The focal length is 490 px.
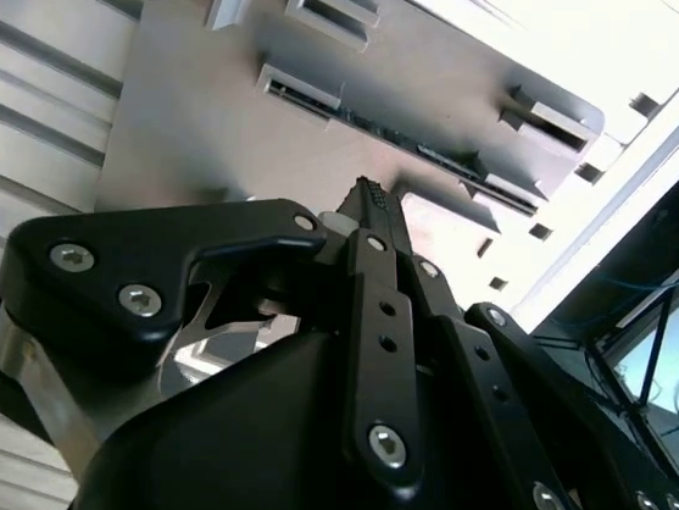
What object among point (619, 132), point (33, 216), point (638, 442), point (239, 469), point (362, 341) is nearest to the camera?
point (239, 469)

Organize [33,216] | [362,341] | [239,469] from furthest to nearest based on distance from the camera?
1. [33,216]
2. [362,341]
3. [239,469]

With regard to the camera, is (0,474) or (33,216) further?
(0,474)

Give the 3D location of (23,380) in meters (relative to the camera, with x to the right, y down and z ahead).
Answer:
(-0.054, 0.021, 0.081)

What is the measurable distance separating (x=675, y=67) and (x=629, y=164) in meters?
0.048

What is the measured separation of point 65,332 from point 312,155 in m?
0.181

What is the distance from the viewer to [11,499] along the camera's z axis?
16.03 inches

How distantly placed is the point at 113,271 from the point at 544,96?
8.32 inches

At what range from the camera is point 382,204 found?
15.9cm

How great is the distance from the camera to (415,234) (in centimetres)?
26.2

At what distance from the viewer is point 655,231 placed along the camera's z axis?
1.180 m

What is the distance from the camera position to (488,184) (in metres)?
0.222

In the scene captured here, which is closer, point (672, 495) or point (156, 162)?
point (672, 495)

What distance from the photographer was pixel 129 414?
2.82 inches

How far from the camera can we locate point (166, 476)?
5.7cm

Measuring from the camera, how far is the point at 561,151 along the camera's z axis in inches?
8.41

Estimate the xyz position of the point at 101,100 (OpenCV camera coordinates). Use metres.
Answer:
(-0.117, -0.076, 0.234)

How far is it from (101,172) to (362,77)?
14.3 centimetres

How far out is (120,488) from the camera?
0.177 feet

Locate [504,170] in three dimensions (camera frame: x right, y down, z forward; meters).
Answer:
(0.082, -0.042, 0.240)

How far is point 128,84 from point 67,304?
0.614ft

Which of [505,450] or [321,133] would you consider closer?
[505,450]

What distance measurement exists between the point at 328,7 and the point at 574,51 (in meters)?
0.115
